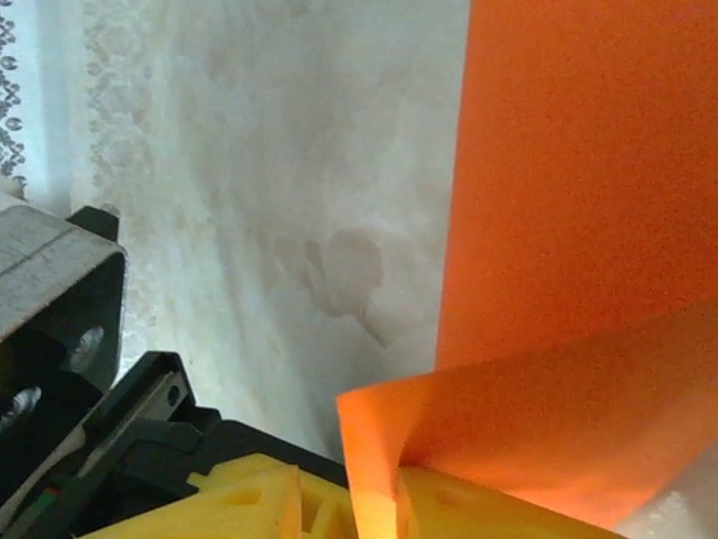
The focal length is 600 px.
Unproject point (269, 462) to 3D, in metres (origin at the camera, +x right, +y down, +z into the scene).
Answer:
(-0.022, 0.047, 0.144)

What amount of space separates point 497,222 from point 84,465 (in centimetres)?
11.6

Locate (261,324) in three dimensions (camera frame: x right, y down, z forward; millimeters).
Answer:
(-35, 20, 215)

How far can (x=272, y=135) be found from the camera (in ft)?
0.635

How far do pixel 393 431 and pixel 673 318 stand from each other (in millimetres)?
41

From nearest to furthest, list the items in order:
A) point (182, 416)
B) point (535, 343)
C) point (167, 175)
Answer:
point (535, 343) → point (182, 416) → point (167, 175)

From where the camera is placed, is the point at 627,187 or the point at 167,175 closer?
the point at 627,187

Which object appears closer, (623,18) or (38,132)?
(623,18)

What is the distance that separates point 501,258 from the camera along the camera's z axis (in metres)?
0.110

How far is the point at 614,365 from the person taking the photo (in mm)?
87

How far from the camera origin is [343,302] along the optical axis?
0.165 m

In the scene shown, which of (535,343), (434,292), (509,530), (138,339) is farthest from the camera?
(138,339)

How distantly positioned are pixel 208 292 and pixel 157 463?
0.129m

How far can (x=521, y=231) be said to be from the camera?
10.4cm

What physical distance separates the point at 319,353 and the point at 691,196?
121mm

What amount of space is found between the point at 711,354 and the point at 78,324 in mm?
101

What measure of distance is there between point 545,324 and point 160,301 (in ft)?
0.894

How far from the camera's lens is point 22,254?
100 mm

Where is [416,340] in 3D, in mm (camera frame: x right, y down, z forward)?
(13, 17, 139)

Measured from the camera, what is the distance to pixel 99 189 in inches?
18.14

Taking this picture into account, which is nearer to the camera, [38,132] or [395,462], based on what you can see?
[395,462]

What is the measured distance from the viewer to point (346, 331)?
6.51 inches

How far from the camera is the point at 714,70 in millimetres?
75
